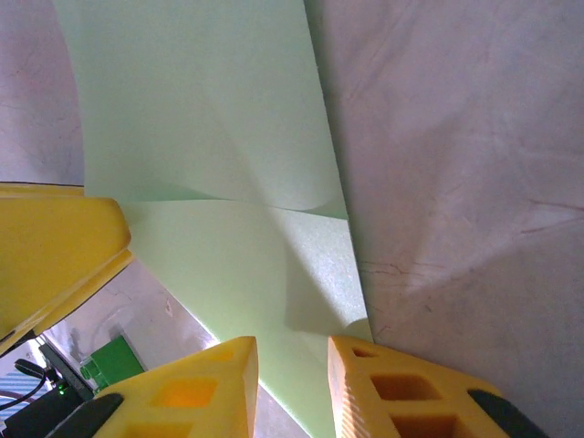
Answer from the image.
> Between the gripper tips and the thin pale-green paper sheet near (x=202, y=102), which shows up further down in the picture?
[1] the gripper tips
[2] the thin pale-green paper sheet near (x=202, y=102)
1
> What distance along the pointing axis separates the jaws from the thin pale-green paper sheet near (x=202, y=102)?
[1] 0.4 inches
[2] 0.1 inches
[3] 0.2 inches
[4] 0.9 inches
4
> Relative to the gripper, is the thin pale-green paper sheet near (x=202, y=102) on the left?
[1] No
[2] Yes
2
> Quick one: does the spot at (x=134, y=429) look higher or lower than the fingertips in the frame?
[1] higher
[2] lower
2
